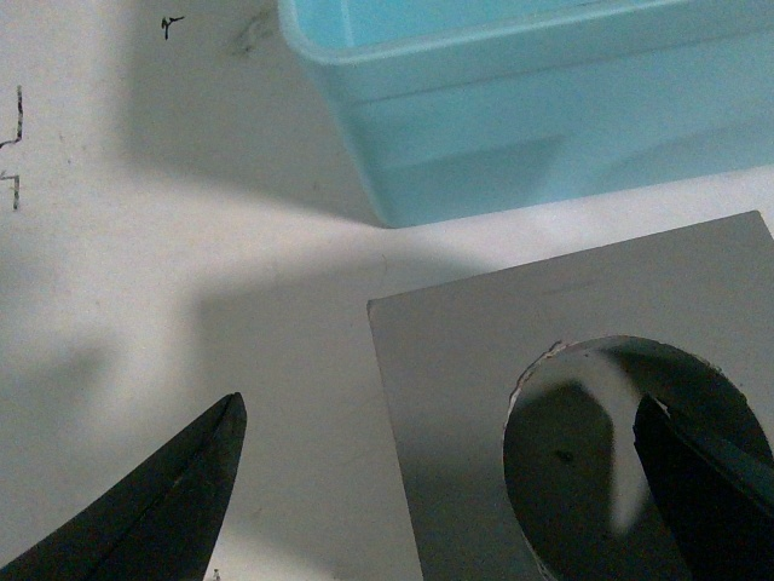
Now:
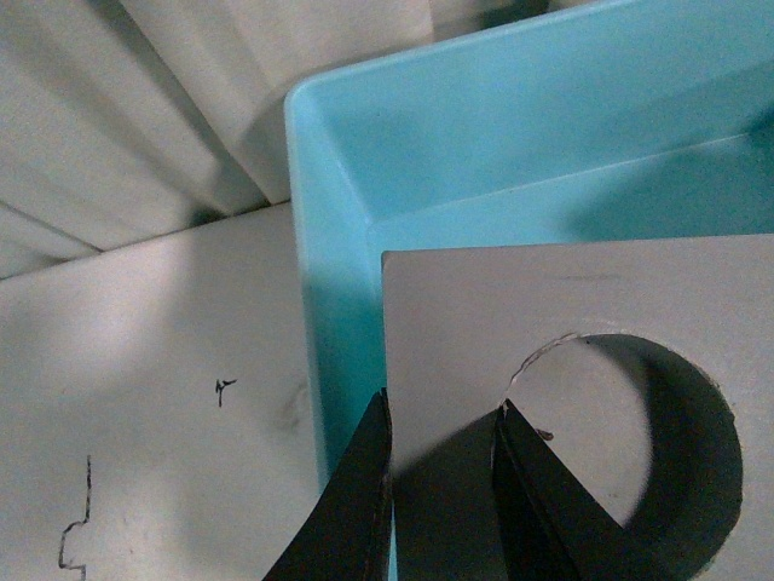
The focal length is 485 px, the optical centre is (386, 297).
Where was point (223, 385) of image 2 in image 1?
[169, 21]
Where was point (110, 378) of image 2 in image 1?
[42, 17]
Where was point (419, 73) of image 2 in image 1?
out of view
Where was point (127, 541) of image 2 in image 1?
[64, 154]
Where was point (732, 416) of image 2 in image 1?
moved
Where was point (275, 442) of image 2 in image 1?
[225, 66]
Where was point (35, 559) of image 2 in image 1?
out of view
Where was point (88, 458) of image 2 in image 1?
[19, 88]
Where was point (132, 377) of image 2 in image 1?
[67, 16]
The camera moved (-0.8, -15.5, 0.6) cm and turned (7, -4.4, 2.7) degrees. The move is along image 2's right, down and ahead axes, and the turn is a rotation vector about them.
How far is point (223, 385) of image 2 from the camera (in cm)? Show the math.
Same point in image 1: (169, 21)
Lens distortion: small
With the camera's turn undone = (169, 21) rotated by (-7, 4.4, -2.7) degrees = (213, 110)
Parallax in y = 110 - 385 = -275 px
Pixels from centre = 110 - 297 = -187 px
Depth = (focal length * move down - pixels from centre * move ahead) / parallax = (485 * (-15.5) - (-187) * 0.6) / (-275) = (-7517.5 - (-112.2)) / (-275) = -7405.3 / (-275) = 26.9 cm
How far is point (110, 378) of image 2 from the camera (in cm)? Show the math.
Same point in image 1: (42, 17)
Lens distortion: small
With the camera's turn undone = (42, 17) rotated by (-7, 4.4, -2.7) degrees = (102, 116)
Parallax in y = 116 - 378 = -262 px
Pixels from centre = 116 - 297 = -181 px
Depth = (focal length * move down - pixels from centre * move ahead) / parallax = (485 * (-15.5) - (-181) * 0.6) / (-262) = (-7517.5 - (-108.6)) / (-262) = -7408.9 / (-262) = 28.3 cm
